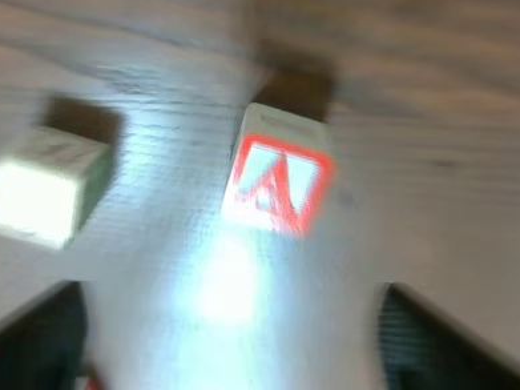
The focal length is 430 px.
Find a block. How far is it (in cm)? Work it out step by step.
Position in the image: (282, 169)
Endpoints: (265, 230), (296, 116)
Apparent span = √((296 − 265)² + (230 − 116)²) = 118 px
Physical span ≈ 4.0 cm
Distance = focal length × physical span / apparent span = 430 × 4.0 / 118 = 14.6 cm
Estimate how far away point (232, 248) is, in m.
0.19
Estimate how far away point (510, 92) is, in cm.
14.7
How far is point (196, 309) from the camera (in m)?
0.20
